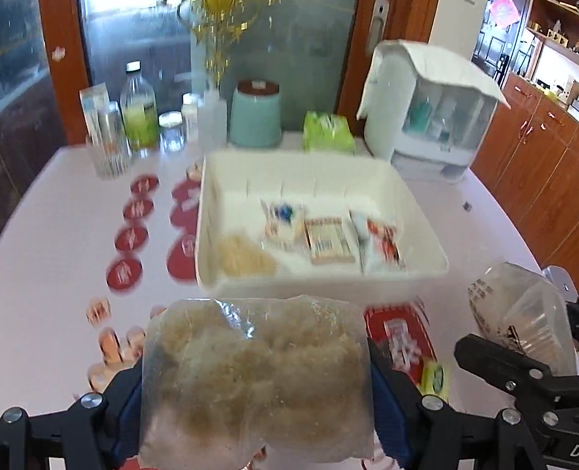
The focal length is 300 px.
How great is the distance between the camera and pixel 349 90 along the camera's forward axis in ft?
2.15

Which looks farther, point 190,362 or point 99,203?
point 99,203

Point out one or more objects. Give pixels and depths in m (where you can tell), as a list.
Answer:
- clear crumb packet (256, 373)
- bench (41, 237): 0.385 m

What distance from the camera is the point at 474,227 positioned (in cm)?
56.5

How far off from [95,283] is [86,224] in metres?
0.13

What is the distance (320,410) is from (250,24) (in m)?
0.67

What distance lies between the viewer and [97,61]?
1.564 feet

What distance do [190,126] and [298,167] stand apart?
0.27 meters

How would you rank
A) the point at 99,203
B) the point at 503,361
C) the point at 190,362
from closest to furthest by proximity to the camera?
the point at 190,362
the point at 503,361
the point at 99,203

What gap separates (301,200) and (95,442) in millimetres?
489

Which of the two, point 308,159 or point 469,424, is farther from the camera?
point 308,159

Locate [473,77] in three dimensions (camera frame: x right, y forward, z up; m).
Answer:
(0.377, 0.457, 0.325)

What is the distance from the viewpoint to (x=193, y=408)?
7.5cm

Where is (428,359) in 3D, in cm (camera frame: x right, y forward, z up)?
(19.1, 34.6, -16.1)

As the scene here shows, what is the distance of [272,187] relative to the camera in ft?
1.65

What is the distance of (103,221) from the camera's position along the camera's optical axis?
429 mm

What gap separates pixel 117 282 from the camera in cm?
35.6

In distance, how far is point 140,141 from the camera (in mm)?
541
